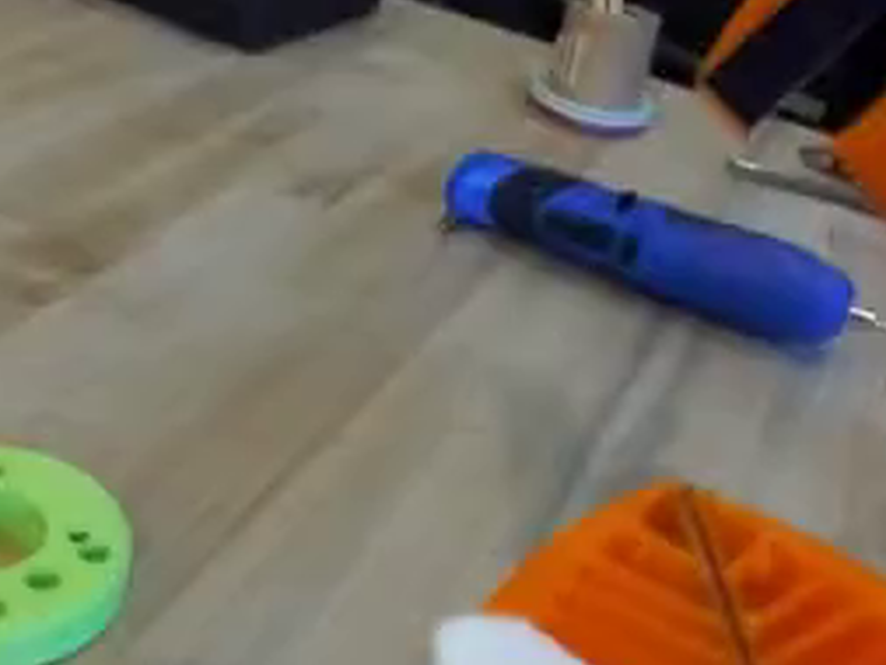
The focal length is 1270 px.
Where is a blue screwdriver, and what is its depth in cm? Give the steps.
Location: (709, 267)
Endpoints: (657, 296), (686, 210)
Size in the image = sqrt((686 - 657)^2 + (296 - 210)^2) = 91 px
Actual size: about 4.4 cm
Distance from the camera = focal length * actual size / size in the image = 1270 * 4.4 / 91 = 61.4 cm
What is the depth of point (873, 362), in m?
0.623
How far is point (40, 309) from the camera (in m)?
0.520
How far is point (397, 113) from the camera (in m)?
0.772
